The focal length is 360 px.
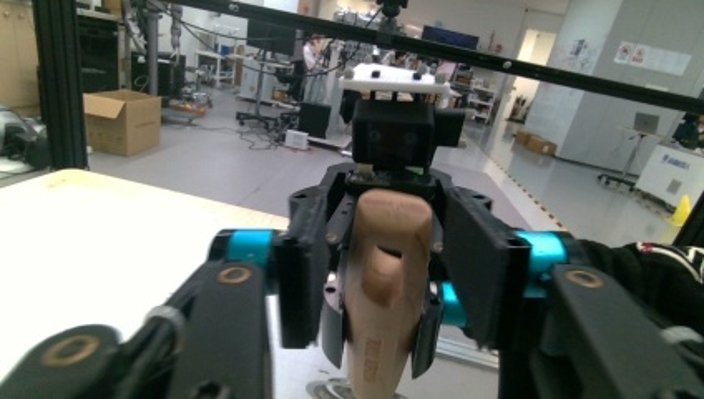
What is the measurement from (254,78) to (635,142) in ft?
15.35

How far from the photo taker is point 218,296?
61 millimetres

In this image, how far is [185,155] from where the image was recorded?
2717 millimetres

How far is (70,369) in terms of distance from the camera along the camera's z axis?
45 millimetres

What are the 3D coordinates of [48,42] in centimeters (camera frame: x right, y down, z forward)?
(-95.6, -49.4, 112.8)

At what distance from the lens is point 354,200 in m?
0.19

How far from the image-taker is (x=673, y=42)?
4.19 m

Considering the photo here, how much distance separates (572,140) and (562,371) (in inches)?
208.95

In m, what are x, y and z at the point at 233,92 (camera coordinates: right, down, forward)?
(-1.609, -1.448, 4.864)

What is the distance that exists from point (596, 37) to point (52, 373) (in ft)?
18.50

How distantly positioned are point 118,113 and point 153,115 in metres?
0.35

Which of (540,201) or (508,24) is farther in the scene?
(508,24)

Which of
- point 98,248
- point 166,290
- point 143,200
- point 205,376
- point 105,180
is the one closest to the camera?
point 205,376

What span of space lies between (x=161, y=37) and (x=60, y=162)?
2.74m

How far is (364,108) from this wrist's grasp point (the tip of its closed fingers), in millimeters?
85

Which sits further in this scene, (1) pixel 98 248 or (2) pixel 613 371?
(1) pixel 98 248

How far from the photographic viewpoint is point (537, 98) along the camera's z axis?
16.357ft

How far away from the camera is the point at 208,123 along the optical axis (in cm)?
366.7

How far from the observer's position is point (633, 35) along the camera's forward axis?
4224mm

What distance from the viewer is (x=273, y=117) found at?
410.8 centimetres

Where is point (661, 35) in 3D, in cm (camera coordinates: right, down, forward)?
(361.4, -190.9, 418.1)

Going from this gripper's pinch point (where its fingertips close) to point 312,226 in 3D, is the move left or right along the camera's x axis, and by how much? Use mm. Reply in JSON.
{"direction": "left", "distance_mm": 19}

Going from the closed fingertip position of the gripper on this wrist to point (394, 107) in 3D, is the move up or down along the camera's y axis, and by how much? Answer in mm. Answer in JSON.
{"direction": "up", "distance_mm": 54}

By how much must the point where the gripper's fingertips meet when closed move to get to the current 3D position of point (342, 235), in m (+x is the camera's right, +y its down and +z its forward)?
(-0.014, 0.009, 0.057)

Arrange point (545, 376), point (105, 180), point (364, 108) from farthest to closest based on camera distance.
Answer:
point (105, 180)
point (364, 108)
point (545, 376)

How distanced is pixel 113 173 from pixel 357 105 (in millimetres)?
2490

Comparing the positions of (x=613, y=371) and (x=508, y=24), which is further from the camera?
(x=508, y=24)
